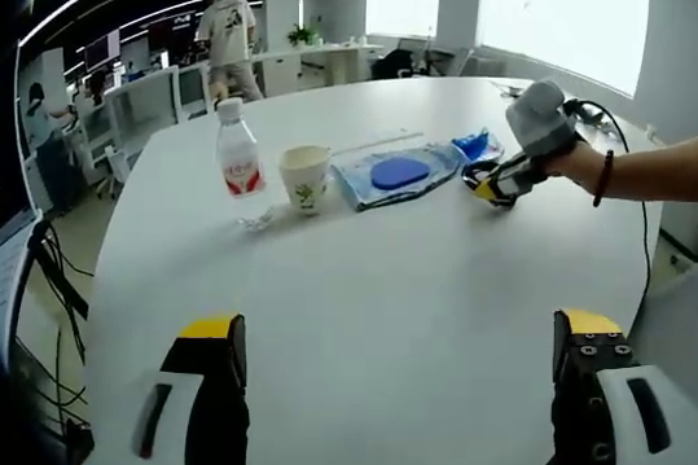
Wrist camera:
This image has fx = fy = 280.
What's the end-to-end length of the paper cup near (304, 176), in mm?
94 millimeters
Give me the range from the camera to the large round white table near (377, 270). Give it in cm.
30.4 centimeters
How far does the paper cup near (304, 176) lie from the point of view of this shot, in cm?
33.3 centimeters
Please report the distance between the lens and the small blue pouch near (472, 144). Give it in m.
0.535 meters
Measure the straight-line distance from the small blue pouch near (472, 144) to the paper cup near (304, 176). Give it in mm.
351 millimeters
